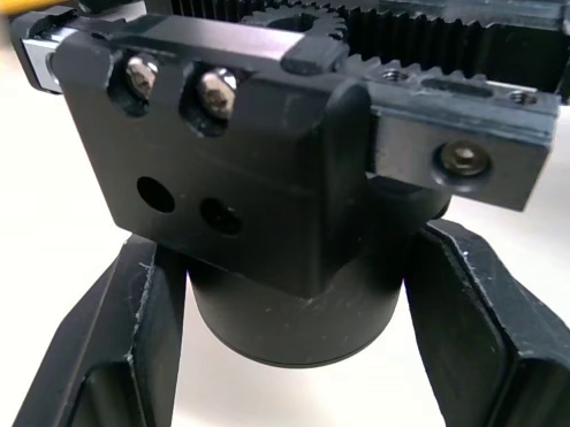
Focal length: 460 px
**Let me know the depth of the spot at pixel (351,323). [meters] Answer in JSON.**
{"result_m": 0.086}

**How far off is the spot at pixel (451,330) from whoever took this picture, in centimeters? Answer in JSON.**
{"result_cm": 7.1}

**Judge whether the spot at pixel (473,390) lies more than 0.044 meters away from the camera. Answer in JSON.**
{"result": true}

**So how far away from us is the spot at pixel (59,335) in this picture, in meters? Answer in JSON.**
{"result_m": 0.062}

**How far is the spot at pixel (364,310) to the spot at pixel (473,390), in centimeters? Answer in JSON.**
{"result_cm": 2.3}

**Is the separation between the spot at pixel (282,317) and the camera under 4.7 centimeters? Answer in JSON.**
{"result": false}

